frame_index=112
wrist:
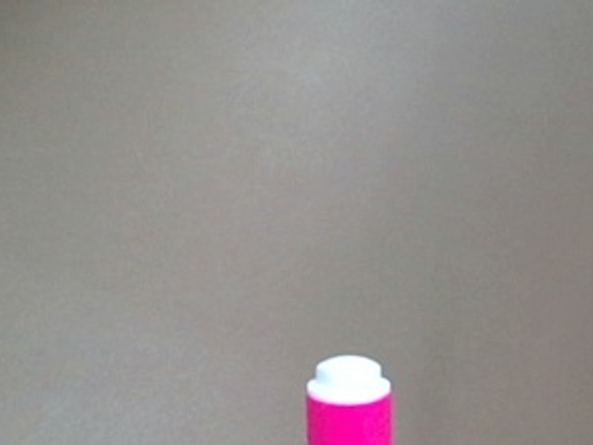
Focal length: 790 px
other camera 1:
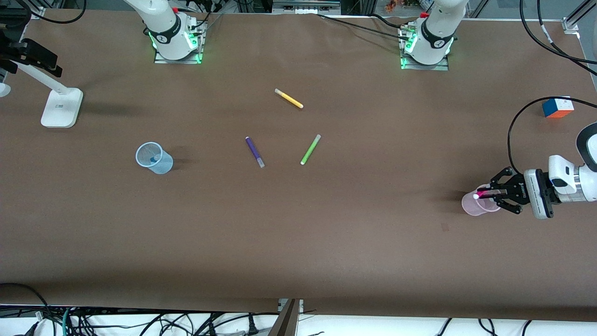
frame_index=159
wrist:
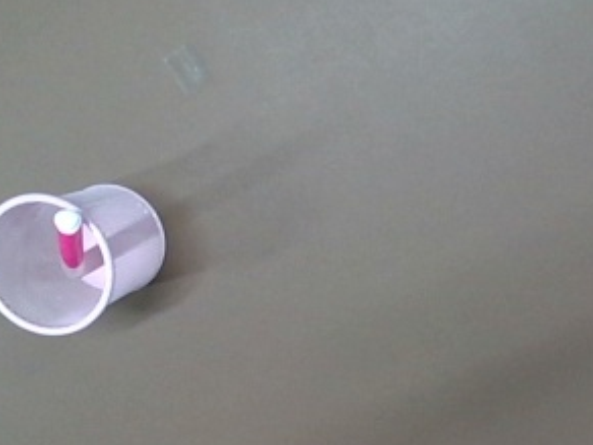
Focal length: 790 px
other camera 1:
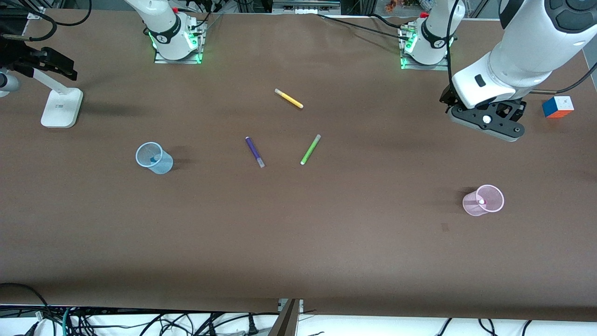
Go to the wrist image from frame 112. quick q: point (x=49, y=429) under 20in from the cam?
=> yes
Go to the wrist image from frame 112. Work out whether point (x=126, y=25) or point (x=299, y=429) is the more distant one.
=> point (x=126, y=25)
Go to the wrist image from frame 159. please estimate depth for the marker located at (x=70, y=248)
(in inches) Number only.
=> 22.1
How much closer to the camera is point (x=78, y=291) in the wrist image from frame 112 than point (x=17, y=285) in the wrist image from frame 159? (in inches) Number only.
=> 6.7
